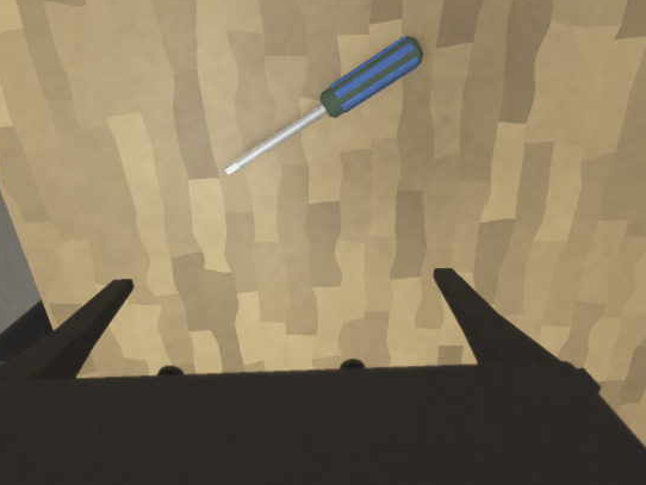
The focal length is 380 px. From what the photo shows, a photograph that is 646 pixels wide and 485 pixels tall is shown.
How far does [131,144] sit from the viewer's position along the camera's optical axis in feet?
0.866

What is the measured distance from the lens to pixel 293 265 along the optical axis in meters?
0.307

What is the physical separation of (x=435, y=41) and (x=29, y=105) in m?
0.277

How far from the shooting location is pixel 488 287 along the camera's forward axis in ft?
1.052

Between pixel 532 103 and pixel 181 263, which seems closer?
pixel 532 103

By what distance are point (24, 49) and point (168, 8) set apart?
100mm

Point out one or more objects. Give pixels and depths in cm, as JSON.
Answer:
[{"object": "screwdriver", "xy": [346, 93], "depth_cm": 23.6}]

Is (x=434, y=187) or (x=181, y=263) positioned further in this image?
(x=181, y=263)

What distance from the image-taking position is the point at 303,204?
0.286 metres

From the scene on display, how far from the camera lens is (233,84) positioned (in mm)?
249

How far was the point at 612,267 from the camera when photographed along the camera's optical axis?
1.035ft

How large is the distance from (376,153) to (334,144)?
31mm

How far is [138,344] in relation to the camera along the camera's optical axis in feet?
1.105

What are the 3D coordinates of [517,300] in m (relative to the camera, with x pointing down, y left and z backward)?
(0.049, -0.165, -0.327)

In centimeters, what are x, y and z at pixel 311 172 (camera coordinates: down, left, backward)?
(-5.2, 0.9, -27.6)

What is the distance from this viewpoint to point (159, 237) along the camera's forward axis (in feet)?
0.965

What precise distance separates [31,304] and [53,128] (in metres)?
1.080
